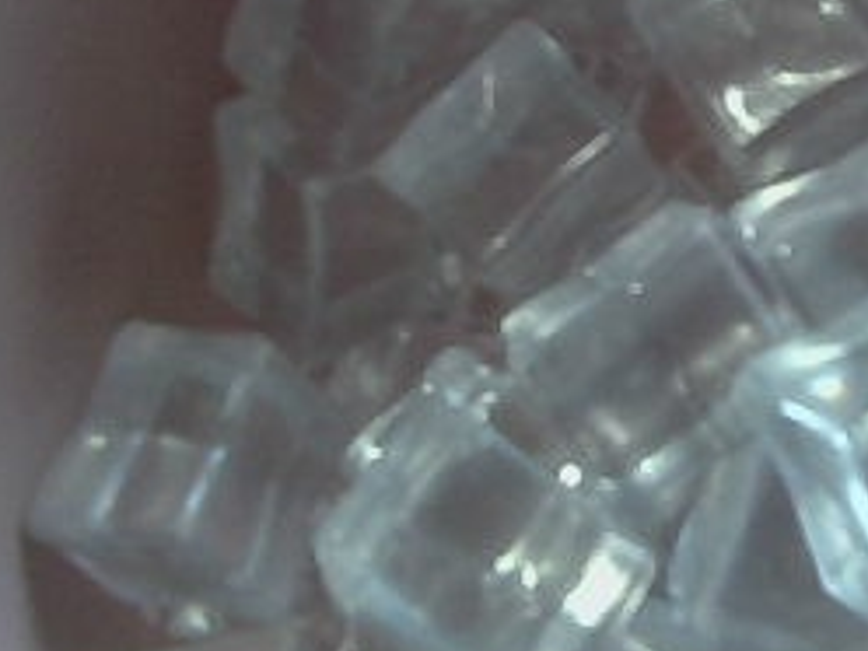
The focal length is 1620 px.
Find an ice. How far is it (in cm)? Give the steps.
Pixel: (197, 470)
Edges: (136, 608), (268, 345)
Size in pixels = √((268 - 136)² + (608 - 345)²) = 294 px
Real size ≈ 3.0 cm
Depth = focal length × real size / size in pixels = 1620 × 3.0 / 294 = 16.5 cm
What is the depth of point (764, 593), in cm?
14.6
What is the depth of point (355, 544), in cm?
15.1
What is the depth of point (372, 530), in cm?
15.1
